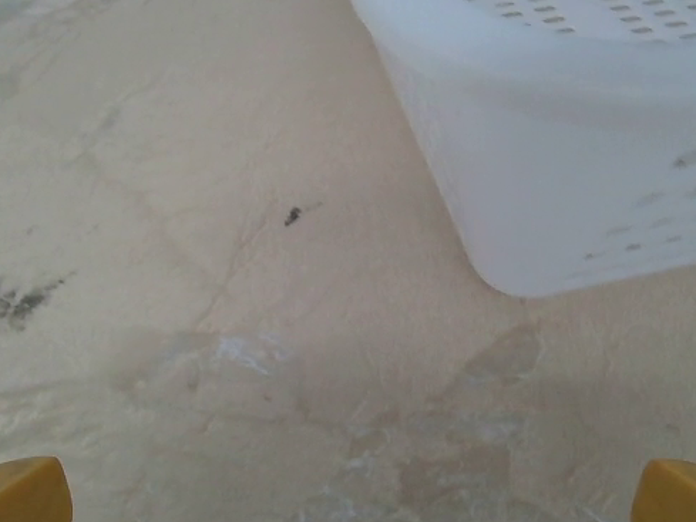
[request] Work out how far the surface at [291, 113] is from the surface at [133, 337].
A. 2 inches
B. 1 inch
C. 4 inches
[reply] C. 4 inches
[request] Find the depth of the surface at [291, 113].
A. 16 inches
B. 9 inches
[reply] B. 9 inches
[request] Give me the range from the camera to the surface at [332, 398].
A. 4 inches
B. 9 inches
C. 12 inches
D. 6 inches
[reply] D. 6 inches
[request] Along the viewing direction, how far away is the surface at [251, 272]?
A. 77 inches
B. 35 inches
C. 7 inches
D. 16 inches
[reply] C. 7 inches
[request] Work out how far the surface at [301, 251] is from the camera's viewpoint.
A. 7 inches
B. 5 inches
C. 3 inches
[reply] A. 7 inches
